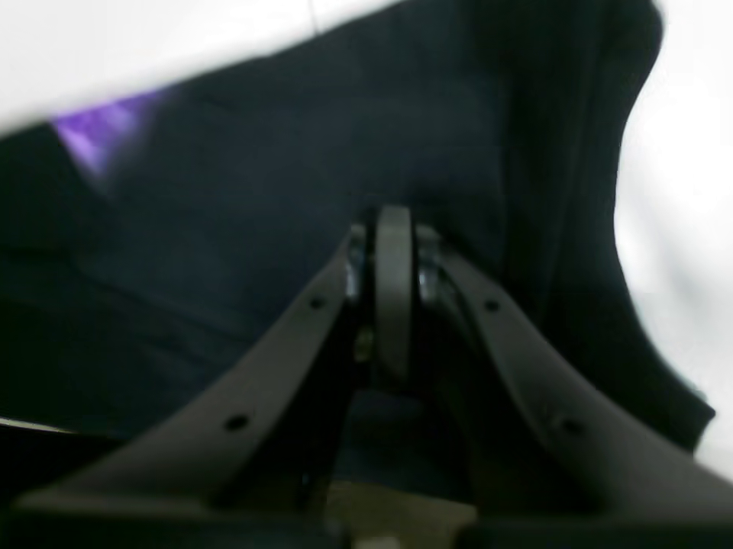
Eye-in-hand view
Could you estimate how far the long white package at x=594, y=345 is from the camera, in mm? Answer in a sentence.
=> There isn't a long white package in this view.
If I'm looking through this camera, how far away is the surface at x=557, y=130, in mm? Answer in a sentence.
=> The surface at x=557, y=130 sits about 136mm away.
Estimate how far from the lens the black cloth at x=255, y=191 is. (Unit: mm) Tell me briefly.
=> Estimated at 186mm.
